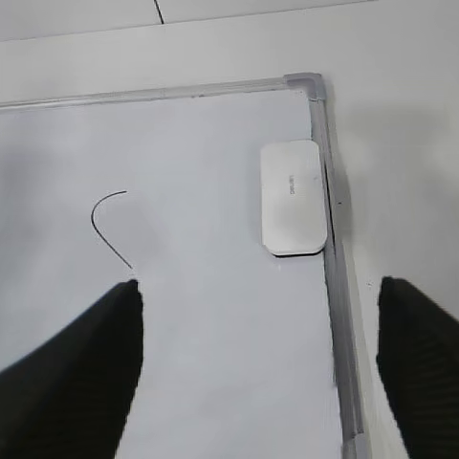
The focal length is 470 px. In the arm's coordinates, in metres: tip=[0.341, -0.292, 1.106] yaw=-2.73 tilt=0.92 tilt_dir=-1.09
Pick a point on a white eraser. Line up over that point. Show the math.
White eraser: at (295, 229)
Where the gripper would land: (286, 414)
Gap right in the picture ≈ 0.015 m
Gap up in the picture ≈ 0.157 m
Picture right, in the arm's axes = (cos(yaw), sin(yaw)) = (cos(-2.73), sin(-2.73)) = (-0.916, -0.400)
Picture up, in the arm's axes = (-sin(yaw), cos(yaw)) = (0.400, -0.916)
Move = gap right × picture right + gap up × picture up = 0.015 × (-0.916, -0.400) + 0.157 × (0.400, -0.916) = (0.049, -0.150) m
New position = tip + move = (0.341, -0.292) + (0.049, -0.150) = (0.390, -0.442) m
Length of the move = √(0.049² + (-0.150)²) = 0.158 m
Lined up before the move (within 0.02 m)? 0.158 ≥ 0.02, so no
